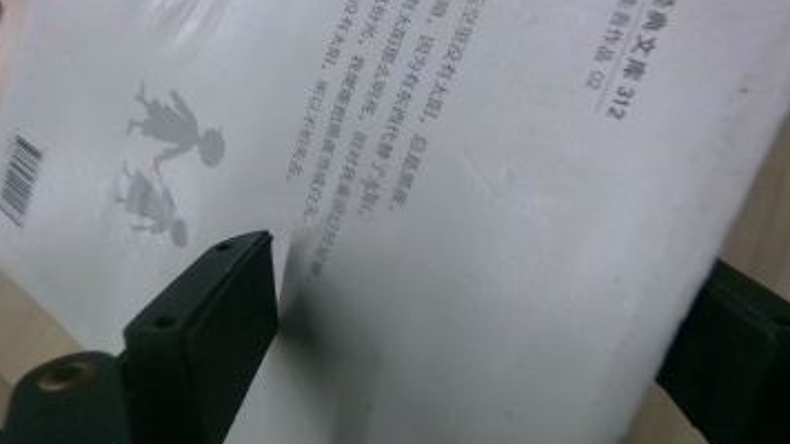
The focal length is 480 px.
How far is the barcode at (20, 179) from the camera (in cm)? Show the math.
Actual span ~ 2.5 cm
Endpoints: (11, 218), (29, 143)
Apparent span = sqrt((29 - 11)**2 + (218 - 143)**2) = 77 px
Depth = focal length * actual span / apparent span = 480 * 2.5 / 77 = 15.6 cm
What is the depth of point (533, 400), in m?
0.070
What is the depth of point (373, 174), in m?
0.084
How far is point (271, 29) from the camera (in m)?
0.098
